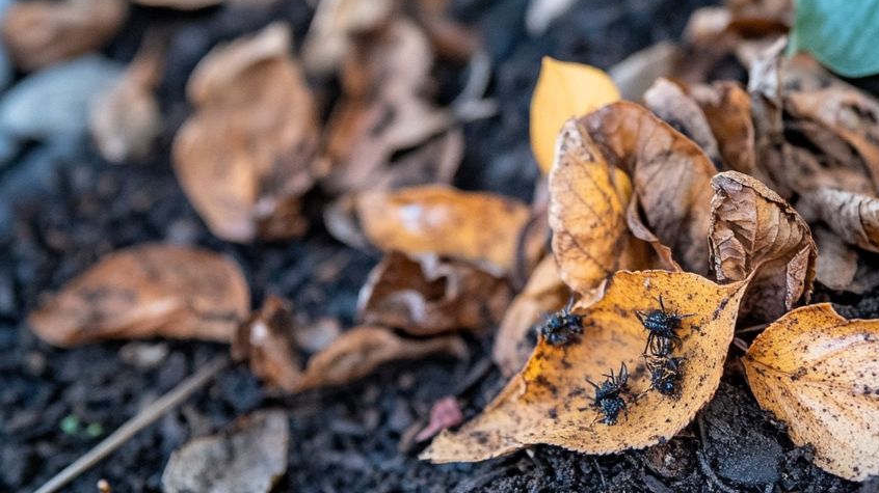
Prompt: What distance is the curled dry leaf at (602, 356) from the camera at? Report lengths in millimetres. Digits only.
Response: 346

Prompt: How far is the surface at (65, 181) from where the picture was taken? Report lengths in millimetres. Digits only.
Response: 468

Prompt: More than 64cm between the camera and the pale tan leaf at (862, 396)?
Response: No.

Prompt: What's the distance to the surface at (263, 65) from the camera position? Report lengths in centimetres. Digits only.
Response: 46.5

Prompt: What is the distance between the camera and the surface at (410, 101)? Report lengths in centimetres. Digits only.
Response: 45.4

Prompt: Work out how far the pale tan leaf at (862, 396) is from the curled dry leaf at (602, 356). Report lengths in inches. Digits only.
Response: 2.1

